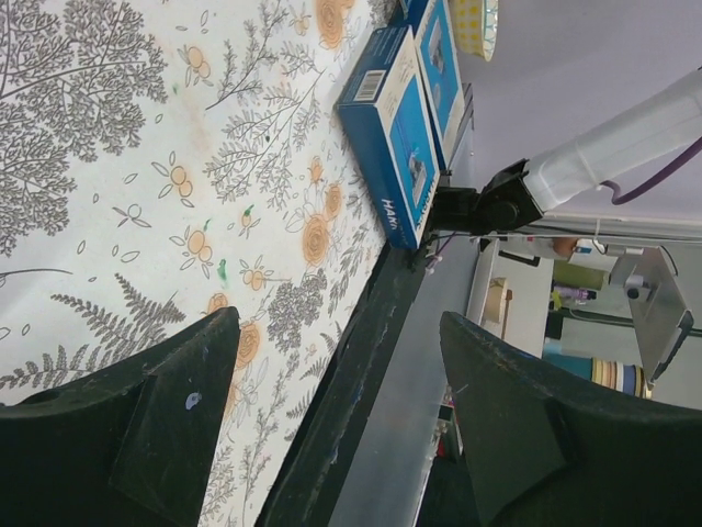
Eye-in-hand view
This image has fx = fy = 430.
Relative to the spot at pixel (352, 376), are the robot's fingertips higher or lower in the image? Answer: higher
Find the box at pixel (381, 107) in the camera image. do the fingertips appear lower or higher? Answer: lower
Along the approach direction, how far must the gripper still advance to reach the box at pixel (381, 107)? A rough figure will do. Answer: ~24 cm
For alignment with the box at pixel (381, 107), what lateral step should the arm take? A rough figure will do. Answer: right 3 cm
